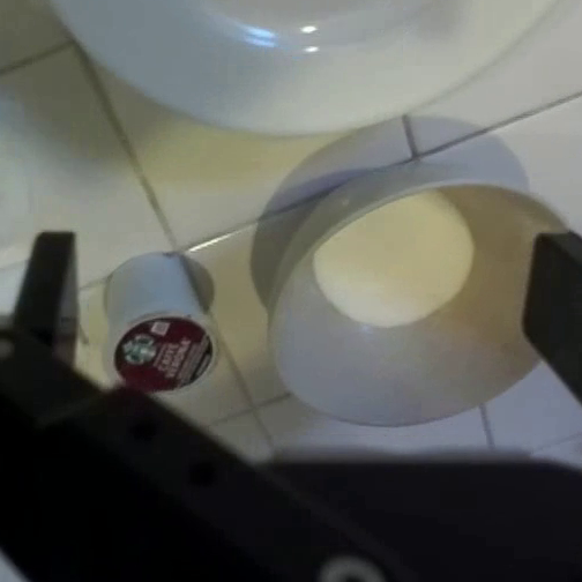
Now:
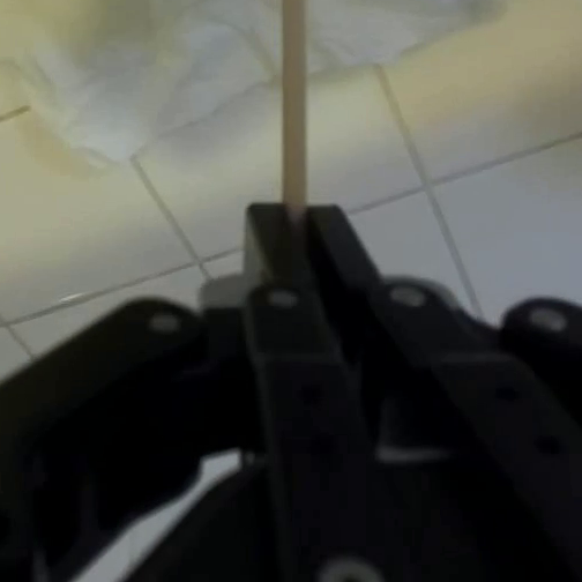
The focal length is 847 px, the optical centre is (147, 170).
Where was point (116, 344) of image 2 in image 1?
on the gripper
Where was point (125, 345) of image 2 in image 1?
on the gripper
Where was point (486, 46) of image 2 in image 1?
hidden
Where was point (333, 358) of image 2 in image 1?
on the gripper
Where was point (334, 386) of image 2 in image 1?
on the gripper
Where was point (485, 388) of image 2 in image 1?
on the gripper
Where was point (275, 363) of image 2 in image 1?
on the gripper
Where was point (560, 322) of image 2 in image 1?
on the gripper
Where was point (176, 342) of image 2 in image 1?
on the gripper
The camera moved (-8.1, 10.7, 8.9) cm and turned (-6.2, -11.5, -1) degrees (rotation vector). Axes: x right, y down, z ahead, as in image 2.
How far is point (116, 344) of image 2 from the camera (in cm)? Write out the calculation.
Match in image 1: it moves with the camera, so can't triangulate
Depth ~ 11.5 cm
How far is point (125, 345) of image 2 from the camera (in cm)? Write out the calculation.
Match in image 1: it moves with the camera, so can't triangulate
Depth ~ 11.4 cm
